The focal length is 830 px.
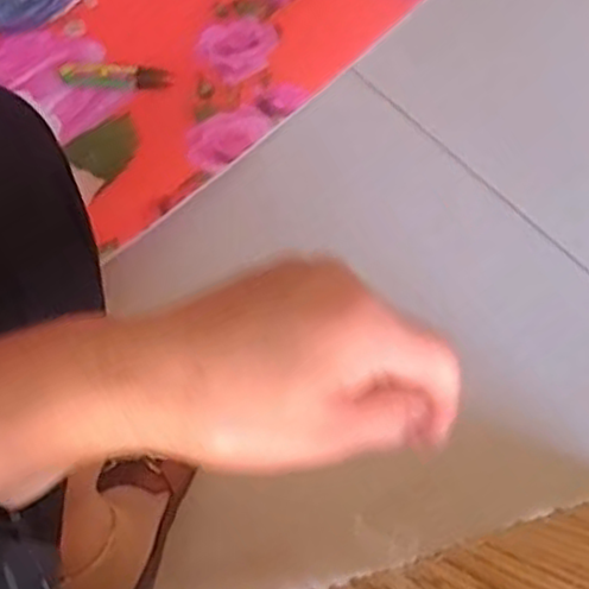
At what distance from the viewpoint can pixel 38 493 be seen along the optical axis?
0.987ft

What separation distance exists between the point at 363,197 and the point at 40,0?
429 millimetres

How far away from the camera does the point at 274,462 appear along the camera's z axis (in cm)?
27.3

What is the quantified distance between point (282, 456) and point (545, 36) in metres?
0.813

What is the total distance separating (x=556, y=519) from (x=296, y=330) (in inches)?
21.00

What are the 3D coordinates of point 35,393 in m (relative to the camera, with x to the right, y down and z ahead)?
(-0.084, 0.032, 0.265)

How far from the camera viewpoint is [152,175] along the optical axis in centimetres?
85.6

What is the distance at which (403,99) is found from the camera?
36.32 inches

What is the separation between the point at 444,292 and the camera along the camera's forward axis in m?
0.869

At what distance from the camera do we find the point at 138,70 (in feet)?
3.049

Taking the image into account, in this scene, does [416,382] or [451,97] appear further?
[451,97]

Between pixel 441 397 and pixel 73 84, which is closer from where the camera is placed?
pixel 441 397

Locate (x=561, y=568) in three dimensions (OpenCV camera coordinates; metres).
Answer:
(0.190, 0.196, 0.592)

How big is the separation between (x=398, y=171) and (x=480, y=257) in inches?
4.87

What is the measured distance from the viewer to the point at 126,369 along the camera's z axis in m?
0.259

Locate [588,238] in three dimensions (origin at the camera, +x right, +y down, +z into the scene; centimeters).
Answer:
(30.3, -5.6, 88.9)

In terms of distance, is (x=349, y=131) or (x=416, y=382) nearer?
(x=416, y=382)

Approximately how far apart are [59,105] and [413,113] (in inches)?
15.11

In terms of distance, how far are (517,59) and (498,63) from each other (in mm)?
22

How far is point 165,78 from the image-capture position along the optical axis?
92.8 centimetres

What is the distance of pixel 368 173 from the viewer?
888 mm
